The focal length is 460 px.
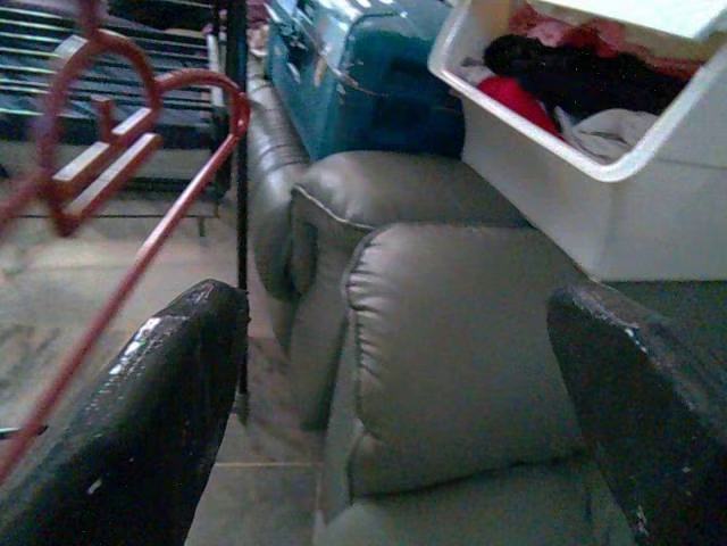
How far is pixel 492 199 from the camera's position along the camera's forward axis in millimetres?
591

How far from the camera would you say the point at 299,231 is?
0.642 m

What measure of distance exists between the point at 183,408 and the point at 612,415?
0.069m

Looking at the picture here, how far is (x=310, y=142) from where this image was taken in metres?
0.742

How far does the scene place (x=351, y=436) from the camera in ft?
1.397

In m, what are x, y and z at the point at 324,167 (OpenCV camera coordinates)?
(-0.053, -0.130, 0.608)

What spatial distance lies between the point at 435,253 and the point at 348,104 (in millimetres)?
292

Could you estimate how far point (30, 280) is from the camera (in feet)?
3.409

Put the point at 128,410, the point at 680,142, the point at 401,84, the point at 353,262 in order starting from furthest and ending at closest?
the point at 401,84 → the point at 353,262 → the point at 680,142 → the point at 128,410

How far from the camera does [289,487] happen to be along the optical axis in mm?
827

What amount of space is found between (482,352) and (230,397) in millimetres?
347

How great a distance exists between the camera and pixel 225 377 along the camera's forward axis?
0.086m

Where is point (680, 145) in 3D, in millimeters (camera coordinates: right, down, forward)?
(247, -95, 360)

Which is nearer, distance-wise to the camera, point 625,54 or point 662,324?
point 662,324

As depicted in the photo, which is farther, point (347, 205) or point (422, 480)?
point (347, 205)

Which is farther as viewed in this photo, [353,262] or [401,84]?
[401,84]

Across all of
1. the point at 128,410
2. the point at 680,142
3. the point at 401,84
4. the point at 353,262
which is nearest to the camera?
the point at 128,410

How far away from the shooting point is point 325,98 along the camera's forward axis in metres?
0.673

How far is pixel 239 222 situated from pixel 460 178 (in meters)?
0.391

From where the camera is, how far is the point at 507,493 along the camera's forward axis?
42.4cm

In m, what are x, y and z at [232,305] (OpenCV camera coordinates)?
(-0.026, 0.008, 0.090)
